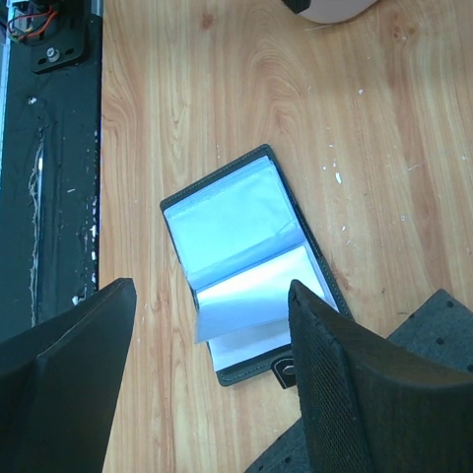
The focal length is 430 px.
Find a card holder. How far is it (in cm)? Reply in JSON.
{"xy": [240, 234], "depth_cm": 32.0}
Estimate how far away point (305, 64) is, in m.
0.344
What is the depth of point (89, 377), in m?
0.102
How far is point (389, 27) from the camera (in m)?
0.325
